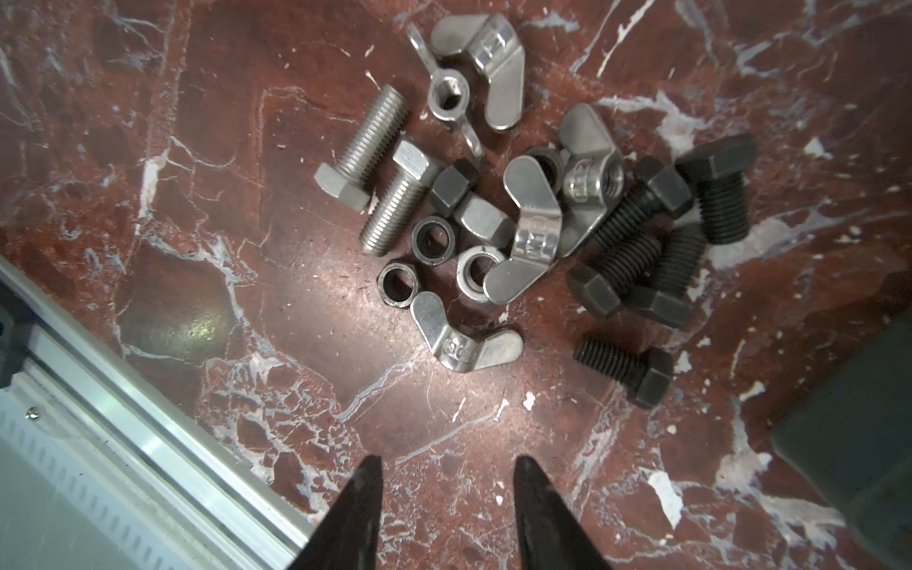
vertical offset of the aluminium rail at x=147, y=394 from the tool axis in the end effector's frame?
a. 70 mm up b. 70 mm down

b

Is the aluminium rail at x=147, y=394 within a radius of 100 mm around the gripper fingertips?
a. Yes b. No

b

